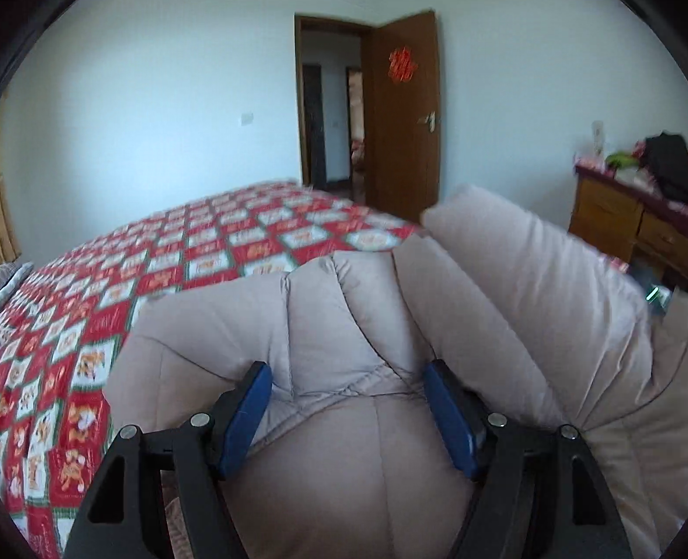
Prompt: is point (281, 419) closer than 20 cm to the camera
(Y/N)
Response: Y.

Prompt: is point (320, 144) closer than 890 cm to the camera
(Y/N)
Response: Y.

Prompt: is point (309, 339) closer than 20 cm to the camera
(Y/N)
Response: Y.

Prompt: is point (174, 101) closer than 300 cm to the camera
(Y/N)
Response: Y.

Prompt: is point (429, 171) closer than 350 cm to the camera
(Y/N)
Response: Y.

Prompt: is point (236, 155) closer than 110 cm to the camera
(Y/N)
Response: N.

